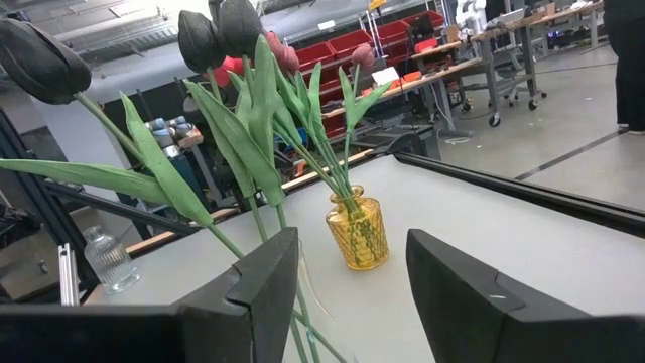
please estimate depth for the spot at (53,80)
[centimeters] 17.0
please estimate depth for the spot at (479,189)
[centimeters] 51.5
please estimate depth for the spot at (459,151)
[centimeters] 324.5
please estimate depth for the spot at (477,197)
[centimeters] 49.4
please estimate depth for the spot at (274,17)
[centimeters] 448.3
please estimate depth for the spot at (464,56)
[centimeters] 370.4
